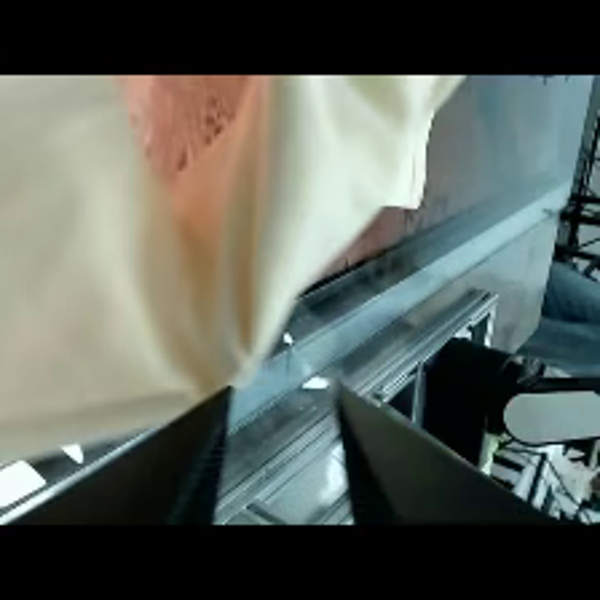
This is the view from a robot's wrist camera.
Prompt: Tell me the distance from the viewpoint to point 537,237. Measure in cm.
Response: 100.3 cm

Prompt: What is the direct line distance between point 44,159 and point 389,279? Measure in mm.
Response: 407 mm

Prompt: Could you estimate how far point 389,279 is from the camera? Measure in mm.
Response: 631 mm

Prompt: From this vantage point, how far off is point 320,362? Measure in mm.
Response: 547 mm

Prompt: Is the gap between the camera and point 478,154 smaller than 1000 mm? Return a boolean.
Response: true

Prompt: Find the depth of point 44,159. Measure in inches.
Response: 11.2 in

